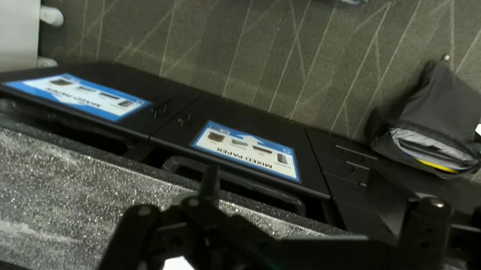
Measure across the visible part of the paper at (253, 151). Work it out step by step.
True size ≈ 27.9 cm
Edges: (200, 133), (296, 166)
Size in pixels = √((296 − 200)² + (166 − 133)²) = 102 px
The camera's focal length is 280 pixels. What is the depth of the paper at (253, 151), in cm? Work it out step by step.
Depth = focal length × true size ÷ size in pixels = 280 × 27.9 ÷ 102 = 76.6 cm
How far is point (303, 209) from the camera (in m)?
0.67
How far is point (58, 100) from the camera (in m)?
0.69
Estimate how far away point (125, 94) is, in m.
0.88
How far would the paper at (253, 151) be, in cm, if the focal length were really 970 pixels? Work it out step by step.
Depth = focal length × true size ÷ size in pixels = 970 × 27.9 ÷ 102 = 265.3 cm
